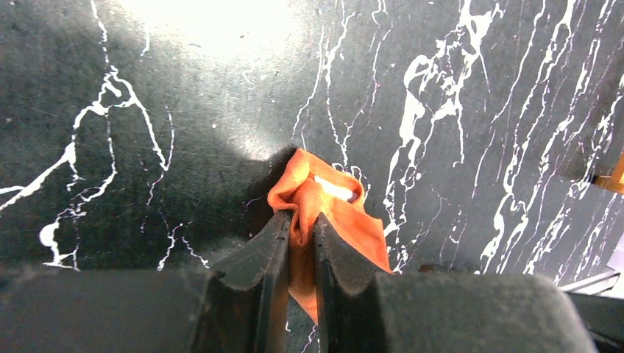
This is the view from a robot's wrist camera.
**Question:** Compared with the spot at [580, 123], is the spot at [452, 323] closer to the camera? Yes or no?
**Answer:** Yes.

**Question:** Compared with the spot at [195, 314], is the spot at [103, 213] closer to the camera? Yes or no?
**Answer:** No.

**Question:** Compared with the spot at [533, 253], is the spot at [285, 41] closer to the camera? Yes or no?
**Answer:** Yes.

